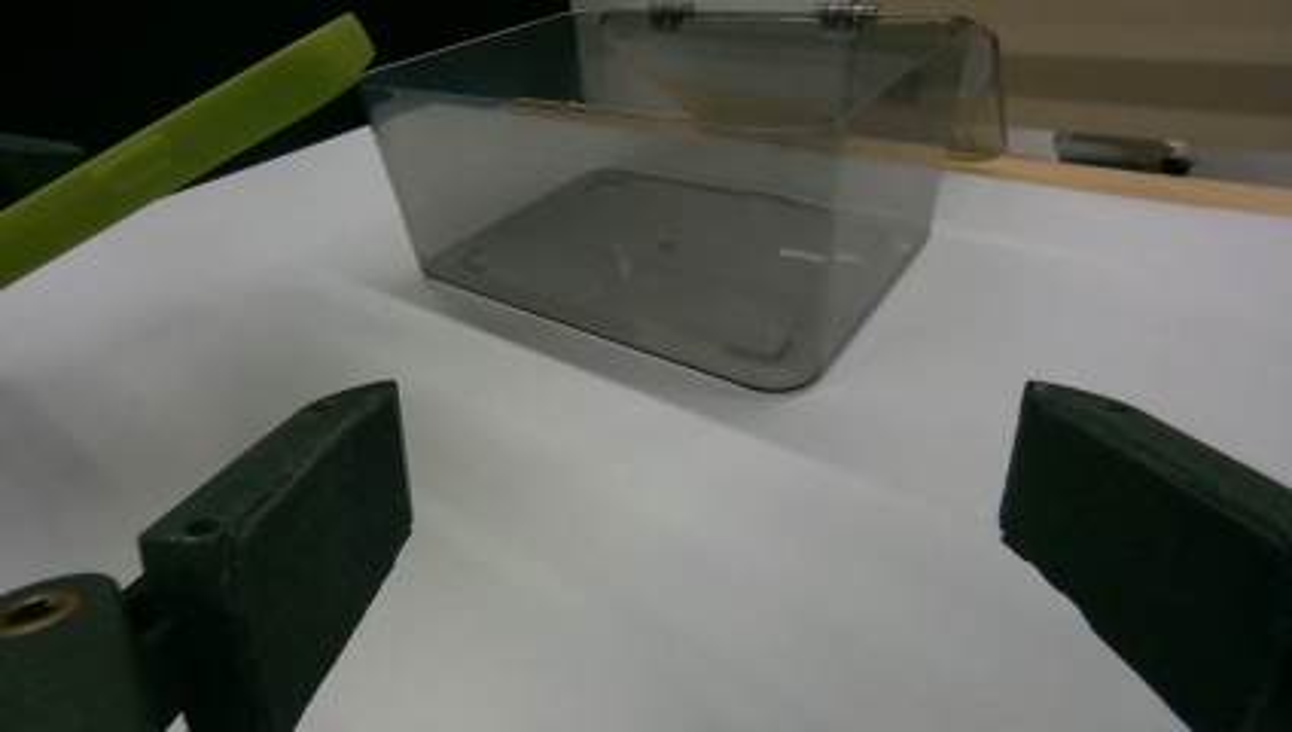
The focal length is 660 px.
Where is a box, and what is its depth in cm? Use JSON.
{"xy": [665, 166], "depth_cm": 21.5}
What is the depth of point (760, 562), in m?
0.19
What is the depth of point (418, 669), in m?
0.17
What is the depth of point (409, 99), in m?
0.27
